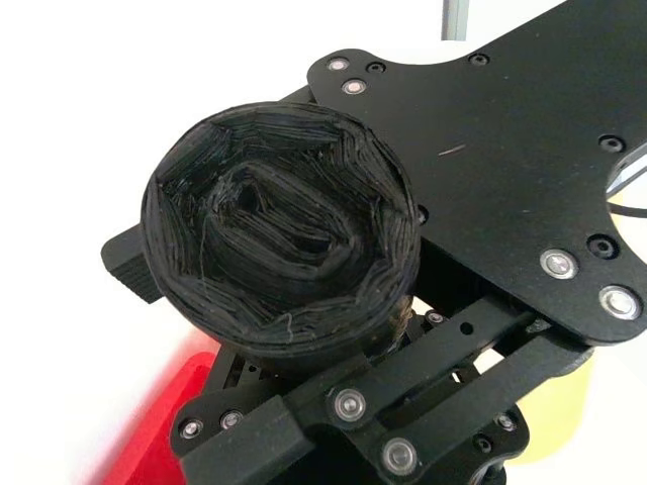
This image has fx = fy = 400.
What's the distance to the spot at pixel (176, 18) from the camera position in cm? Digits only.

24.3

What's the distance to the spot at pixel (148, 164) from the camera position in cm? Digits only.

24.5

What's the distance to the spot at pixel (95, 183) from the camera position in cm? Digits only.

21.5

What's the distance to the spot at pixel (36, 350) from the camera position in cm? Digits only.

20.3

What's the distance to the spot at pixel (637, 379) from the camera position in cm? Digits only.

29.1

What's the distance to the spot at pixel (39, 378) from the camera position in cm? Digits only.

20.7

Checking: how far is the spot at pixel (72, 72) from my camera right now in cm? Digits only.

19.4

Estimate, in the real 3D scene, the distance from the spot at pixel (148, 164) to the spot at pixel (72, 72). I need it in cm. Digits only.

6.4

